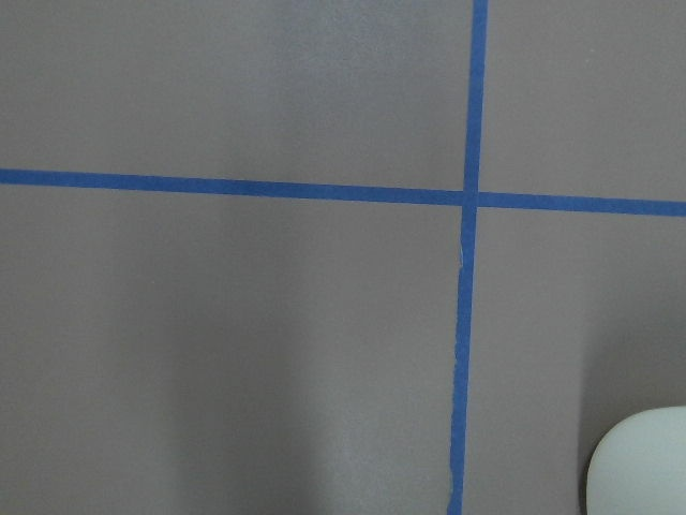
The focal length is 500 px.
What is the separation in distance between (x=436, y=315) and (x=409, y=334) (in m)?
0.022

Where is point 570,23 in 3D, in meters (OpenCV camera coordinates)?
(0.153, -0.157, 0.334)

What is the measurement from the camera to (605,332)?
334mm

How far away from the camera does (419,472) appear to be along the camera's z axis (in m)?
0.333

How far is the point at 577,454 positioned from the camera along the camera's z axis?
1.096 feet

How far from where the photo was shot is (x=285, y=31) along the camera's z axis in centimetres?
33.2

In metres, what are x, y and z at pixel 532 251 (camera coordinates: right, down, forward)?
(0.126, -0.003, 0.334)

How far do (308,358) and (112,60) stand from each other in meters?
0.238

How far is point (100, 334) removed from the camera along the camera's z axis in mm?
330

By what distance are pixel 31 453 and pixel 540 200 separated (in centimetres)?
38.0

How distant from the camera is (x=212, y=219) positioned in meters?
0.331

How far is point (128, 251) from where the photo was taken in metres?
0.330

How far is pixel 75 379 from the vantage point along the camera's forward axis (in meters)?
0.329

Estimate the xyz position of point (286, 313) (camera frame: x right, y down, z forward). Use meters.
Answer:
(-0.039, 0.039, 0.332)

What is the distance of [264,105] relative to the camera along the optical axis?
0.331 meters

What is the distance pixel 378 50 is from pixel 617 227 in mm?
200

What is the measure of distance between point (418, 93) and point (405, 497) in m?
0.271

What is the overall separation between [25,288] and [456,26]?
337 millimetres
